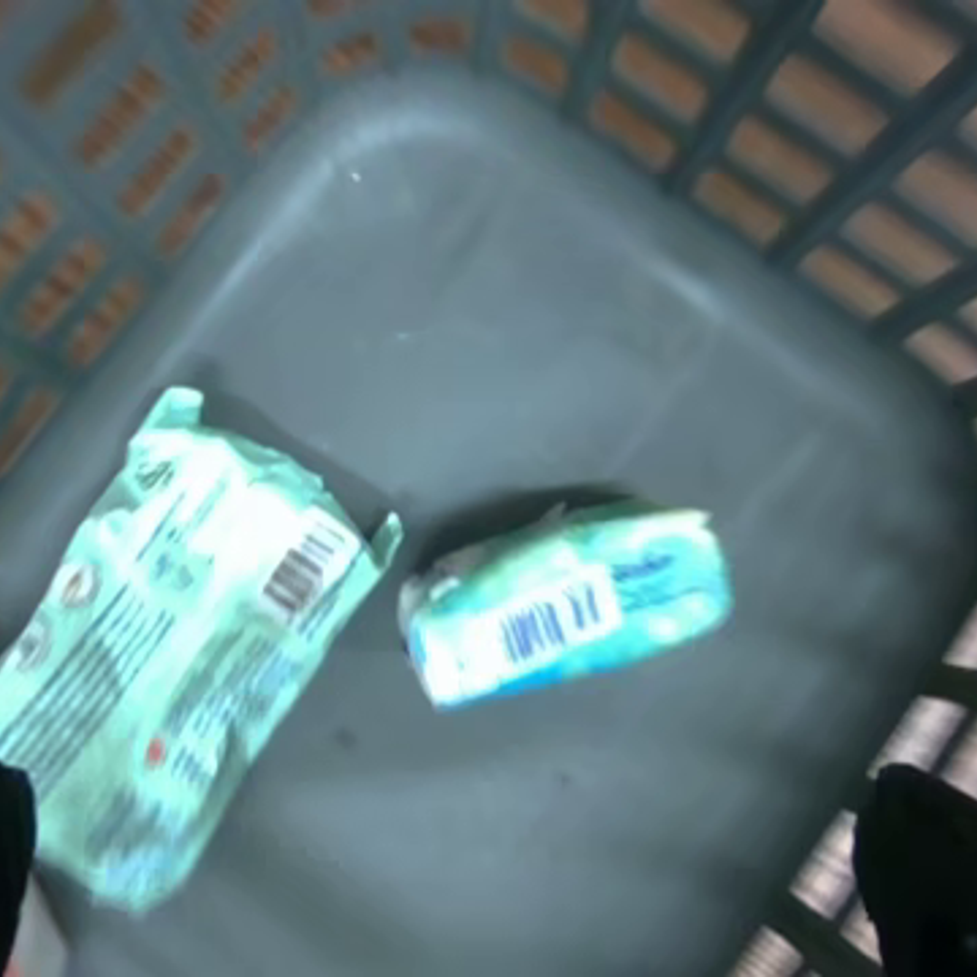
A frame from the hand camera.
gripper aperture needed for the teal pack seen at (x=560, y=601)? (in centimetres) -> 3.6 cm
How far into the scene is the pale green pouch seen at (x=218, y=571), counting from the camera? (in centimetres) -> 22.5 cm
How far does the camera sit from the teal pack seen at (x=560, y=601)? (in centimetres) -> 20.2 cm
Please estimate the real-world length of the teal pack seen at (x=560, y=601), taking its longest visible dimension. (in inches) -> 3.0 in
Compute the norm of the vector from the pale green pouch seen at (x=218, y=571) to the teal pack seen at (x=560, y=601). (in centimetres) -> 8.7 cm
